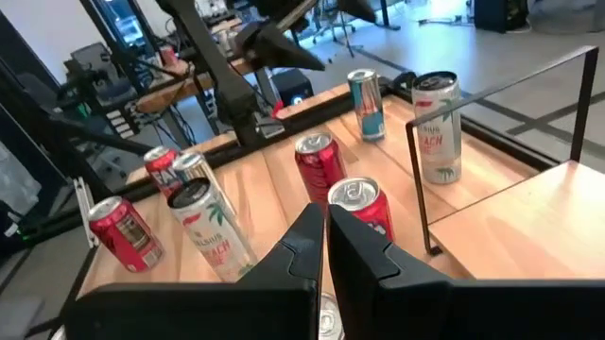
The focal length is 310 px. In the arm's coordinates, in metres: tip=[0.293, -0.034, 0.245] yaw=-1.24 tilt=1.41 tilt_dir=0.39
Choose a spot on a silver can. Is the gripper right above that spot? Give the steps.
Silver can: at (217, 237)
Spot straight below the gripper: below the picture
Gap right in the picture ≈ -0.166 m
Gap up in the picture ≈ 0.189 m
Picture right, in the arm's axes = (cos(yaw), sin(yaw)) = (cos(-1.24), sin(-1.24)) = (0.325, -0.946)
Picture up, in the arm's axes = (-sin(yaw), cos(yaw)) = (0.946, 0.325)
Move = gap right × picture right + gap up × picture up = -0.166 × (0.325, -0.946) + 0.189 × (0.946, 0.325) = (0.125, 0.218) m
Goal = tip + move = (0.293, -0.034) + (0.125, 0.218) = (0.418, 0.184) m
Length of the move = √(0.125² + 0.218²) = 0.251 m
Lined up (within 0.02 m)? 0.251 ≥ 0.02, so no
